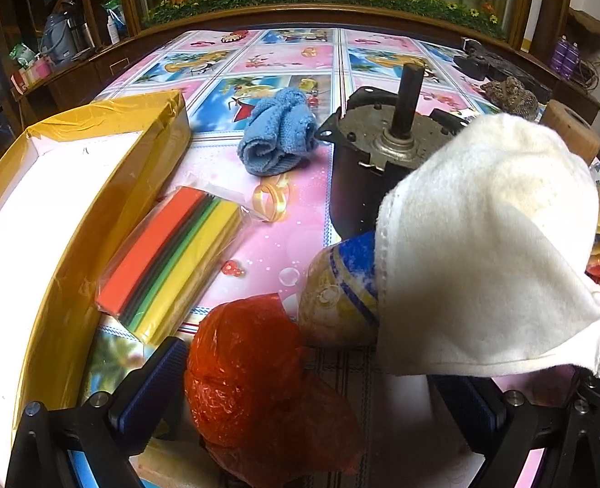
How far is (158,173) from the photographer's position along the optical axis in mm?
159

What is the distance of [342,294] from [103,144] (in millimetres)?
252

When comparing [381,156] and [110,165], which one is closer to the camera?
[381,156]

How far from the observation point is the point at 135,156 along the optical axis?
0.134m

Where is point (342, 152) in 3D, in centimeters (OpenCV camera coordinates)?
(1.6, -3.6, 10.5)

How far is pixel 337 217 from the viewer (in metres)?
0.138

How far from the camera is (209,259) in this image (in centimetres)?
12.0

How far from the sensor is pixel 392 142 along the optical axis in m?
0.097

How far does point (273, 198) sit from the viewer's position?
0.526ft

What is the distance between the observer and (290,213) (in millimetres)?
153

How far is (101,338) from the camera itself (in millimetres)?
111

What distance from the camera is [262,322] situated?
0.272 feet

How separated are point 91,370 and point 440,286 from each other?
0.153 m

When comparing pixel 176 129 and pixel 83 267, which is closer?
pixel 83 267

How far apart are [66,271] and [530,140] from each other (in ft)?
0.582

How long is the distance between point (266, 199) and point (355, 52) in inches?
12.54

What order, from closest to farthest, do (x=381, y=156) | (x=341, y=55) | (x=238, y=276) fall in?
1. (x=381, y=156)
2. (x=238, y=276)
3. (x=341, y=55)

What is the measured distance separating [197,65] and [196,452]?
1.403 ft

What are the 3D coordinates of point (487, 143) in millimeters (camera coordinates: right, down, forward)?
(58, -32, 69)

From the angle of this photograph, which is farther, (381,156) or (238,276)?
(238,276)

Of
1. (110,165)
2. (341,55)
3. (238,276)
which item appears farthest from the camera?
(341,55)

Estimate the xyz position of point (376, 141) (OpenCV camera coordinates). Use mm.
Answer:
(30, -40, 102)

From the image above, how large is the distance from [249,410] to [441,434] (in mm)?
80
